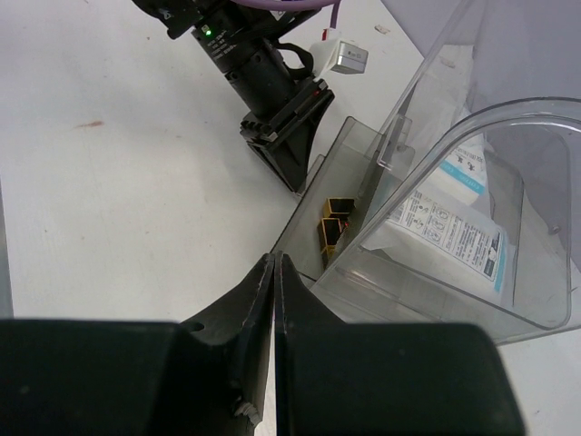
I wonder if the spot at (327, 276) is further away from the camera than the spot at (337, 97).
Answer: no
whats closer to the camera the spot at (500, 267) or the spot at (300, 159)
Answer: The spot at (500, 267) is nearer the lens.
What's the range from the camera to the spot at (326, 131)? I need it in mm.
Answer: I'd say 535 millimetres.
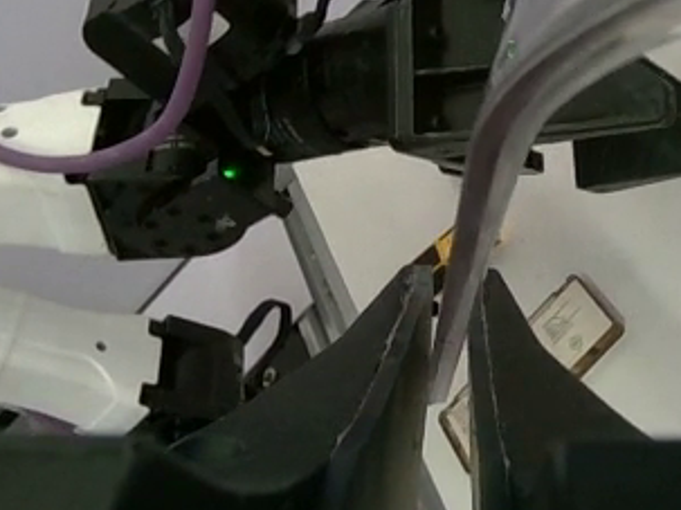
I wonder if the spot at (165, 37) is further away from the camera than the spot at (243, 430).
Answer: yes
whats closer to the camera the spot at (563, 392) or the spot at (82, 192)
Answer: The spot at (563, 392) is nearer the lens.
What's the range from the camera to the spot at (282, 342)? I need it in mm.
Answer: I'd say 734 millimetres.
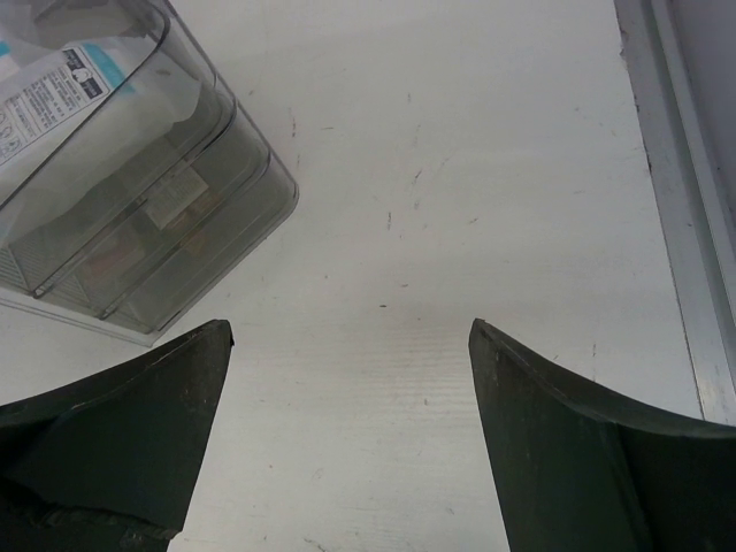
I wonder if the spot at (109, 458) is further away from the camera than the spot at (369, 82).
Answer: no
whats closer to the camera the spot at (297, 275) or the spot at (146, 114)
Answer: The spot at (146, 114) is nearer the lens.
What's the range from the camera to the spot at (413, 436)? I need it in mm.
Answer: I'd say 292 millimetres.
